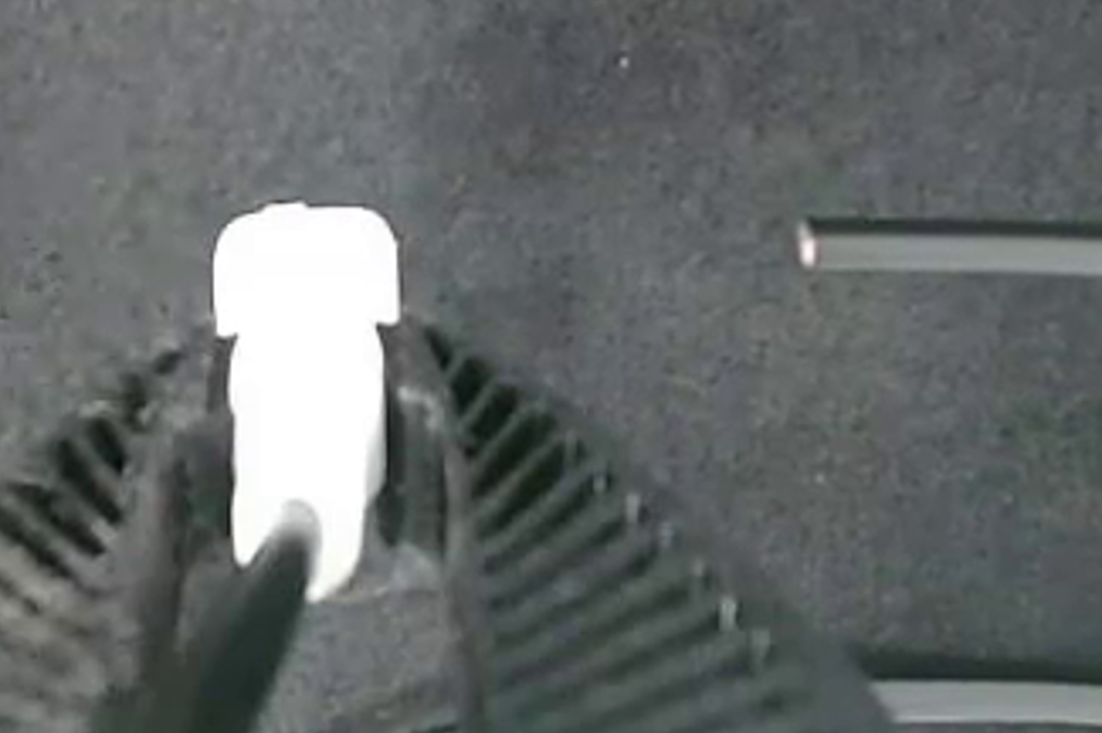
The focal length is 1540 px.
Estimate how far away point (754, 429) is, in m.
0.169
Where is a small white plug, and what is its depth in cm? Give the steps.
Pixel: (306, 279)
Edge pixels: (232, 402), (384, 402)
Size in pixels = 384 - 232 = 152 px
Actual size ≈ 1.2 cm
Distance from the camera = focal length × actual size / size in pixels = 1540 × 1.2 / 152 = 12.2 cm
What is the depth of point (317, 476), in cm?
11.7
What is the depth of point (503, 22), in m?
0.157
